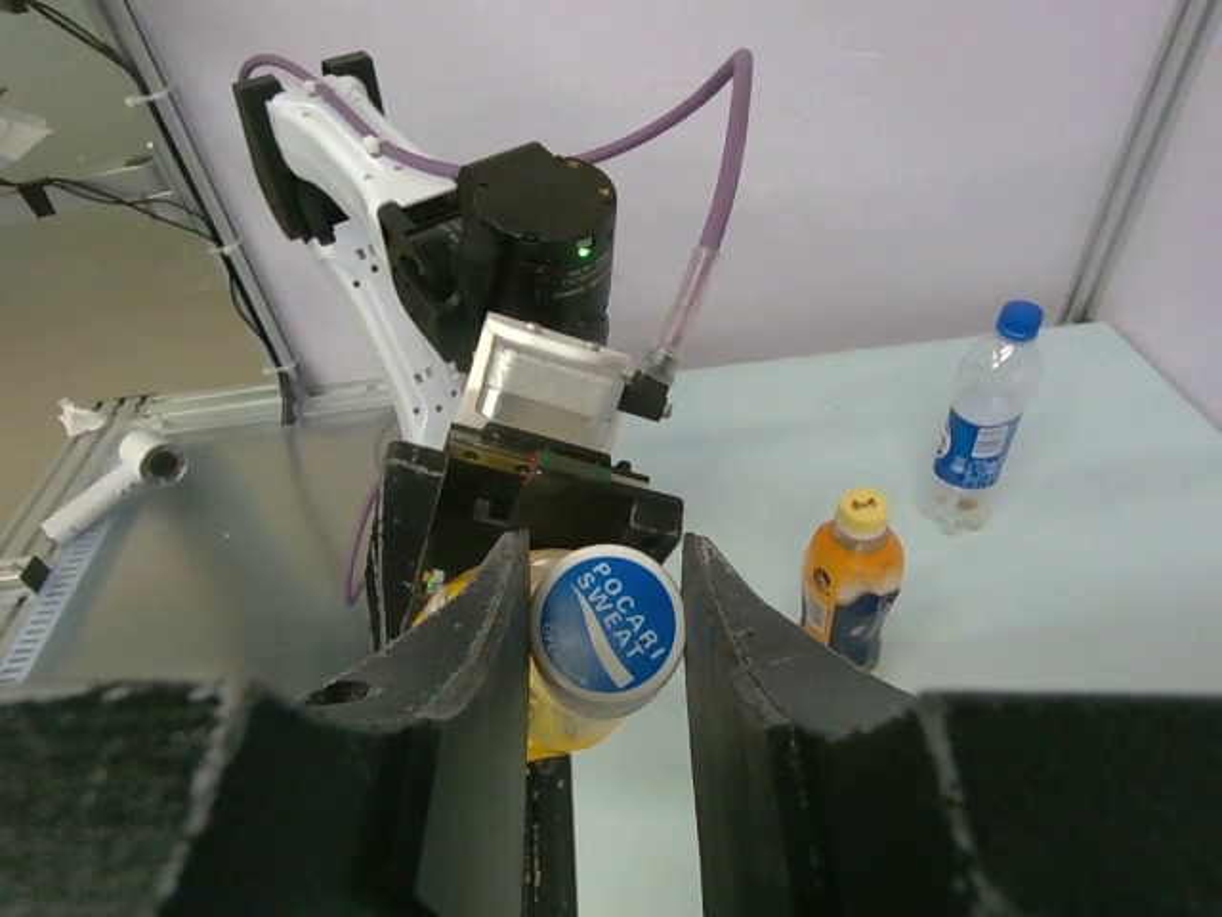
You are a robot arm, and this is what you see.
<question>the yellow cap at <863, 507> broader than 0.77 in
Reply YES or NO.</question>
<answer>YES.</answer>
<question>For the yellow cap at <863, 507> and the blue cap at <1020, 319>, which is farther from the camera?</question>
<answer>The blue cap.</answer>
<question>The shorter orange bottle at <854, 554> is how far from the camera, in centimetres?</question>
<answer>46.8 cm.</answer>
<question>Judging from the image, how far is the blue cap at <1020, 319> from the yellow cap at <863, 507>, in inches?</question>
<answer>9.1 in.</answer>
